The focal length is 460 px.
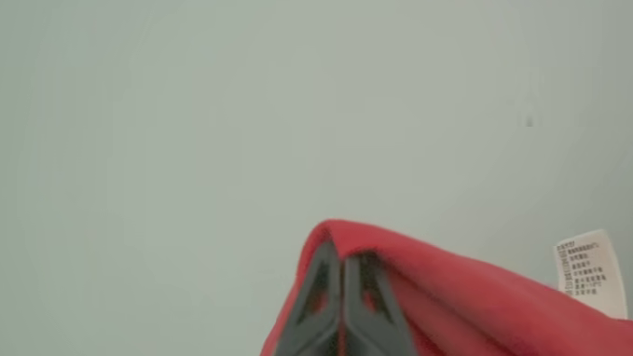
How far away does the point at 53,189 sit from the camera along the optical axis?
15.10 inches

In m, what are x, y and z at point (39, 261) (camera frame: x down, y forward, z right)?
(0.073, 0.397, -0.243)

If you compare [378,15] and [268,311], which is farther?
[268,311]

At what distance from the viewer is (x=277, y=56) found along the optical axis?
1.198 ft

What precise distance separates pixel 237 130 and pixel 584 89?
0.29 meters

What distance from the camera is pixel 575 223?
402mm

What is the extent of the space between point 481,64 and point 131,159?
0.29 metres

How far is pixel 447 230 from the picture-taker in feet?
1.31

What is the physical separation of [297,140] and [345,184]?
54mm

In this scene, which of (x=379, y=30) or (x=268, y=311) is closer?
(x=379, y=30)

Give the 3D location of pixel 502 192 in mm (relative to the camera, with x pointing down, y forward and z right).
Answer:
(13, 392, 161)

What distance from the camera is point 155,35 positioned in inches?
14.26

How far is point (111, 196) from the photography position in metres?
0.39

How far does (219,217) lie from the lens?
15.45 inches

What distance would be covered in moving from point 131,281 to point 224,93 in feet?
0.61

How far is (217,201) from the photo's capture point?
0.39 metres

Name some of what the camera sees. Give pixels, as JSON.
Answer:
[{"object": "white care label", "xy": [590, 270]}]
